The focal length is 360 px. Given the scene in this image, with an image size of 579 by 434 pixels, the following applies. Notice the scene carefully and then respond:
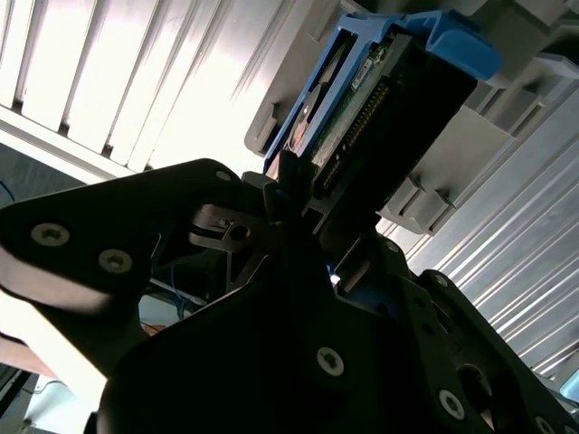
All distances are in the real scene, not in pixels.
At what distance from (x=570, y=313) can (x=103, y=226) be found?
0.54 metres

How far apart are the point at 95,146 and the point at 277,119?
0.17 meters

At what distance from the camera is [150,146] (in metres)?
0.33

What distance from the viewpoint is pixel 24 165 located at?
4.039ft

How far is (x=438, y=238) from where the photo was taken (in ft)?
1.25

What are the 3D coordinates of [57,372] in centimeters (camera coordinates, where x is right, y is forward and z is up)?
(-4.5, 6.9, -3.1)

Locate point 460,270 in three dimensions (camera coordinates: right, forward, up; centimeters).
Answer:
(19.4, 40.3, -6.3)

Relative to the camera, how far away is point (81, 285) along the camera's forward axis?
0.07 m

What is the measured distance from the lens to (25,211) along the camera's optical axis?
0.234 ft

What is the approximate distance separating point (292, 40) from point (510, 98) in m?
0.19

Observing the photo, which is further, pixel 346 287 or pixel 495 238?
pixel 495 238

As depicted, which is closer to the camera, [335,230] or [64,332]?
[64,332]

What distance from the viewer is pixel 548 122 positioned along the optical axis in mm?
316

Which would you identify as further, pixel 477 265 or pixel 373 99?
pixel 477 265

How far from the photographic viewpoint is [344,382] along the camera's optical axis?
0.06 metres

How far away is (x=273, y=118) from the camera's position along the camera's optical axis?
30.0cm

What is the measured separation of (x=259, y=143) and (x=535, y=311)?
395mm

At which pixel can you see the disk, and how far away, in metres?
(380, 100), 0.109 metres
